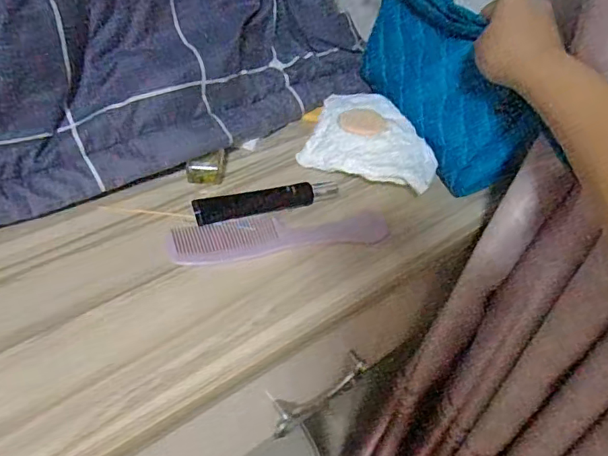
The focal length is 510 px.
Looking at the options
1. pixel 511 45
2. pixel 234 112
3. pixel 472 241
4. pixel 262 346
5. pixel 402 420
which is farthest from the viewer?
pixel 402 420

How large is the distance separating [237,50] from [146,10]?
121 millimetres

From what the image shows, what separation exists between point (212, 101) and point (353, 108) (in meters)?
0.159

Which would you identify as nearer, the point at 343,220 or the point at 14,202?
the point at 14,202

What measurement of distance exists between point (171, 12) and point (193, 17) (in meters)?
0.028

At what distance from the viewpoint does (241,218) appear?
0.480 meters

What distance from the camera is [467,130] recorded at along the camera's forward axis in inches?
20.61

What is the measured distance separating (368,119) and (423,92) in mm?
66

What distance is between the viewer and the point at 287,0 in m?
0.607

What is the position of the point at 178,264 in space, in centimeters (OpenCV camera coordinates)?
(-10.6, 3.1, 42.2)

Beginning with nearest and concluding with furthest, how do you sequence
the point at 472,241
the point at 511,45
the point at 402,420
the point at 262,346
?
the point at 262,346 < the point at 511,45 < the point at 472,241 < the point at 402,420

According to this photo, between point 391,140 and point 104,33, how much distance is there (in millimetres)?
304

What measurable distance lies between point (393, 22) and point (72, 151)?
384 mm

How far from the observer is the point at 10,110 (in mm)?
420

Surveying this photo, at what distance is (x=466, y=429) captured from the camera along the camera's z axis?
59.7 cm

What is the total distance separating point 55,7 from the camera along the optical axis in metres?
0.410

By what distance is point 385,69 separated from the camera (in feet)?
2.030

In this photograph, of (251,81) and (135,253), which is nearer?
(135,253)

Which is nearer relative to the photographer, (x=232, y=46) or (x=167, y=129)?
(x=167, y=129)

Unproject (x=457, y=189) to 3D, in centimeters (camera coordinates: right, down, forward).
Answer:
(16.0, -4.0, 53.7)

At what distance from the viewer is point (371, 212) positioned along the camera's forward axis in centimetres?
52.0

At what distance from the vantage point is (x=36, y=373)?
32.4cm

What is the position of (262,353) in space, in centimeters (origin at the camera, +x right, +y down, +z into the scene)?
(-3.1, 9.4, 37.8)
